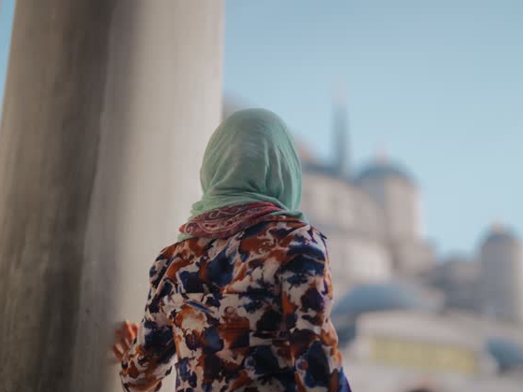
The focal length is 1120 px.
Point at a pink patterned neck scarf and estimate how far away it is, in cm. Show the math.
Pixel: (230, 220)
Endpoints: (179, 231), (297, 218)
Size in pixels = sqrt((297 - 179)^2 + (231 - 218)^2) = 119 px
True size ≈ 26.8 cm
Depth = focal length * true size / size in pixels = 1120 * 26.8 / 119 = 252.2 cm
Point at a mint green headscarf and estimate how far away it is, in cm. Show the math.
Pixel: (251, 164)
Endpoints: (192, 204), (294, 147)
Size in pixels = sqrt((294 - 192)^2 + (204 - 147)^2) = 117 px
True size ≈ 27.2 cm
Depth = focal length * true size / size in pixels = 1120 * 27.2 / 117 = 260.4 cm
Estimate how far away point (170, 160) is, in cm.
298.0
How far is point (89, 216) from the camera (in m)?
2.829
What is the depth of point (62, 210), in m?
2.839
